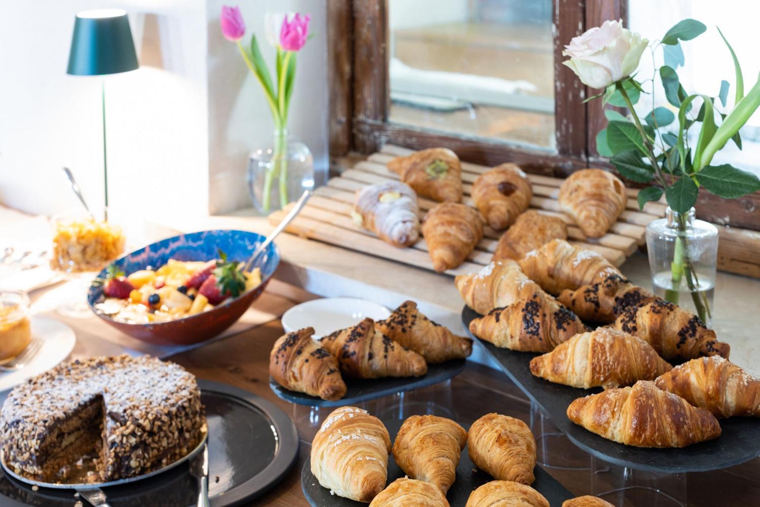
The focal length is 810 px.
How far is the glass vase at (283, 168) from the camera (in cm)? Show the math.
Opposite edges: (275, 142), (275, 210)
Actual size ≈ 16.0 cm
Size in the image = 210 - 142 = 68 px
Depth = focal length * actual size / size in the image = 810 * 16.0 / 68 = 190.6 cm
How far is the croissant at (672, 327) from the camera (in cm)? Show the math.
Opposite edges: (642, 305), (726, 358)
Actual size ≈ 13.0 cm
Size in the image = sqrt((726 - 642)^2 + (358 - 305)^2) = 99 px
Depth = focal length * actual size / size in the image = 810 * 13.0 / 99 = 106.4 cm
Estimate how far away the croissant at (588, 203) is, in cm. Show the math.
Opposite edges: (571, 174), (615, 222)
Actual size ≈ 12.3 cm
Size in the image = sqrt((615 - 571)^2 + (222 - 174)^2) = 65 px
Depth = focal length * actual size / size in the image = 810 * 12.3 / 65 = 153.3 cm
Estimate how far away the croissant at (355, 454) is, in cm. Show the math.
Opposite edges: (351, 406), (351, 500)
Actual size ≈ 10.6 cm
Size in the image = 500 - 406 = 94 px
Depth = focal length * actual size / size in the image = 810 * 10.6 / 94 = 91.3 cm
